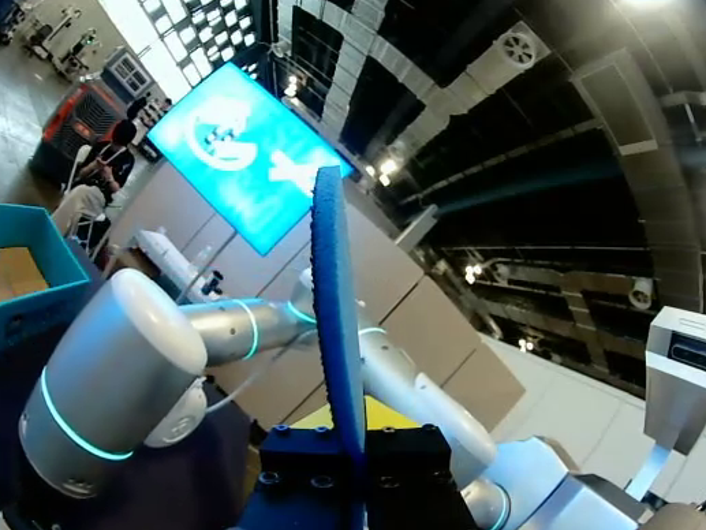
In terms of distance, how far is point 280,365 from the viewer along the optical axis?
2.054 m

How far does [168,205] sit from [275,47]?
627.8cm

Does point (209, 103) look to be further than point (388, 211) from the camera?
No

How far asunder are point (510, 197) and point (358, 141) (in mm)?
4167

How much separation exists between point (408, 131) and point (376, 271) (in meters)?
4.485

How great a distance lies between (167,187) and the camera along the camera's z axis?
1947 mm

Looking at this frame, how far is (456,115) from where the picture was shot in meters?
4.493

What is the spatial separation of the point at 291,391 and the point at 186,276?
116.3 centimetres

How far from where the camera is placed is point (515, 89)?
3.303 m

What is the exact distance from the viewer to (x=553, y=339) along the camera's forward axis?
590.7 centimetres

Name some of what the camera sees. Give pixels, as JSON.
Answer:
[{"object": "insole", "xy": [337, 323]}]

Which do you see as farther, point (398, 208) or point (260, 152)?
point (398, 208)

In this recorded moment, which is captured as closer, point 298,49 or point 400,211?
point 298,49

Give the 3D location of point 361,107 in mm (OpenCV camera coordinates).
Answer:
(169, -3653, 5969)

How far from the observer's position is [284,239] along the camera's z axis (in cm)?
210.7

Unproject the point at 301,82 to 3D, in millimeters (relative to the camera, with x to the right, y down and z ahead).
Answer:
(-1407, -4937, 6588)

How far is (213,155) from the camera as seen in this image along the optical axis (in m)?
1.308

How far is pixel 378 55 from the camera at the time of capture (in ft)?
13.722
